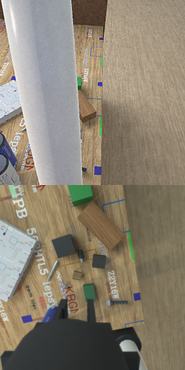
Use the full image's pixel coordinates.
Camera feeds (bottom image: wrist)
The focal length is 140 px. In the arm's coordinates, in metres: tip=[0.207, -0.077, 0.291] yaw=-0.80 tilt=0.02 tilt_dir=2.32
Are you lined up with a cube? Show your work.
Cube: at (64, 245)
Going straight down, the gripper lands at: (84, 266)
Offset right in the image: about -0.047 m
Offset up in the image: about 0.061 m
Image right, in the arm's axes = (cos(yaw), sin(yaw)) = (cos(-0.80), sin(-0.80)) = (0.697, -0.717)
Image up, in the arm's axes = (-sin(yaw), cos(yaw)) = (0.717, 0.697)
Move = offset right * image right + offset up * image up = -0.047 * (0.697, -0.717) + 0.061 * (0.717, 0.697) = (0.011, 0.076) m
New position = tip + move = (0.207, -0.077) + (0.011, 0.076) = (0.218, -0.001) m
Distance to move = sqrt(0.011^2 + 0.076^2) = 0.077 m
Lined up (within 0.02 m)? 0.077 >= 0.02, so no
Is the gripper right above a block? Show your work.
Block: at (77, 275)
Going straight down, the gripper lands at: (84, 266)
Offset right in the image: about -0.019 m
Offset up in the image: about -0.024 m
Image right, in the arm's axes = (cos(yaw), sin(yaw)) = (cos(-0.80), sin(-0.80)) = (0.697, -0.717)
Image up, in the arm's axes = (-sin(yaw), cos(yaw)) = (0.717, 0.697)
Move = offset right * image right + offset up * image up = -0.019 * (0.697, -0.717) + (-0.024) * (0.717, 0.697) = (-0.030, -0.003) m
New position = tip + move = (0.207, -0.077) + (-0.030, -0.003) = (0.177, -0.080) m
Distance to move = sqrt((-0.030)^2 + (-0.003)^2) = 0.030 m
Lined up (within 0.02 m)? 0.030 >= 0.02, so no
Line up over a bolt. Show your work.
Bolt: at (66, 286)
Going straight down, the gripper lands at: (84, 266)
Offset right in the image: about -0.052 m
Offset up in the image: about -0.061 m
Image right, in the arm's axes = (cos(yaw), sin(yaw)) = (cos(-0.80), sin(-0.80)) = (0.697, -0.717)
Image up, in the arm's axes = (-sin(yaw), cos(yaw)) = (0.717, 0.697)
Move = offset right * image right + offset up * image up = -0.052 * (0.697, -0.717) + (-0.061) * (0.717, 0.697) = (-0.080, -0.005) m
New position = tip + move = (0.207, -0.077) + (-0.080, -0.005) = (0.127, -0.082) m
Distance to move = sqrt((-0.080)^2 + (-0.005)^2) = 0.080 m
Lined up before the move (within 0.02 m)? 0.080 >= 0.02, so no
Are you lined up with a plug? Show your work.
Plug: at (81, 256)
Going straight down, the gripper lands at: (84, 266)
Offset right in the image: about -0.008 m
Offset up in the image: about 0.032 m
Image right, in the arm's axes = (cos(yaw), sin(yaw)) = (cos(-0.80), sin(-0.80)) = (0.697, -0.717)
Image up, in the arm's axes = (-sin(yaw), cos(yaw)) = (0.717, 0.697)
Move = offset right * image right + offset up * image up = -0.008 * (0.697, -0.717) + 0.032 * (0.717, 0.697) = (0.017, 0.028) m
New position = tip + move = (0.207, -0.077) + (0.017, 0.028) = (0.224, -0.049) m
Distance to move = sqrt(0.017^2 + 0.028^2) = 0.033 m
Lined up (within 0.02 m)? 0.033 >= 0.02, so no
